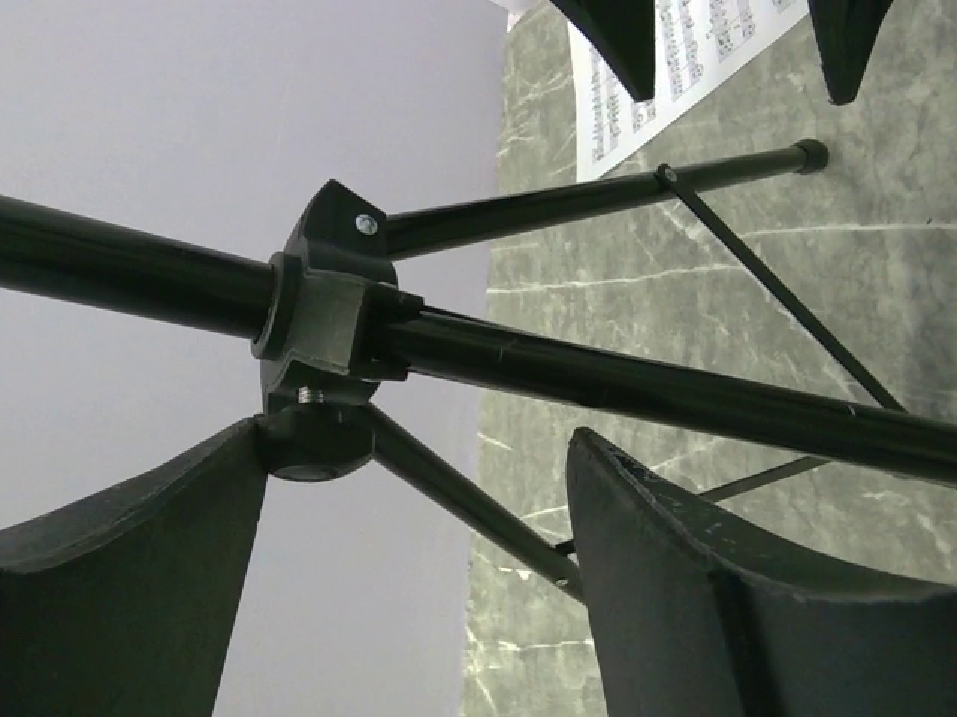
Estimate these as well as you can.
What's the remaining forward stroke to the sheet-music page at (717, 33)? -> About 38 cm.
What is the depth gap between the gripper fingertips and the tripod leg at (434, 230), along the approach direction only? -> About 7 cm.
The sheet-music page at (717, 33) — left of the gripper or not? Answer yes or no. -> No.
